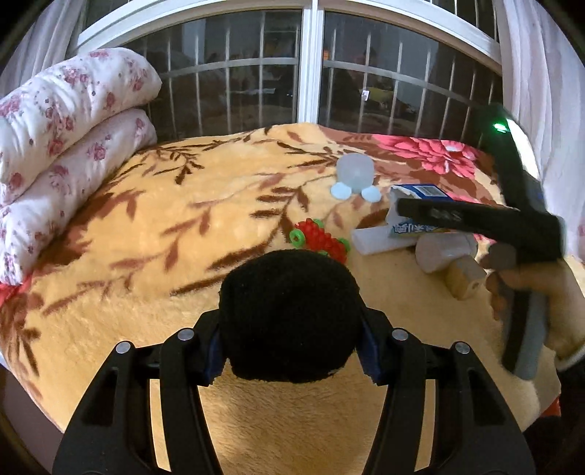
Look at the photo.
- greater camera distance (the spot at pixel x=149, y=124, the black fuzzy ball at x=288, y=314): The spot at pixel x=149, y=124
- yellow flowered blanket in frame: 1
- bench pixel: Can't see any bench
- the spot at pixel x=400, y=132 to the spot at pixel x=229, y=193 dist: 66 cm
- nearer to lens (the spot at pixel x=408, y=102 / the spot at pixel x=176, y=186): The spot at pixel x=176, y=186
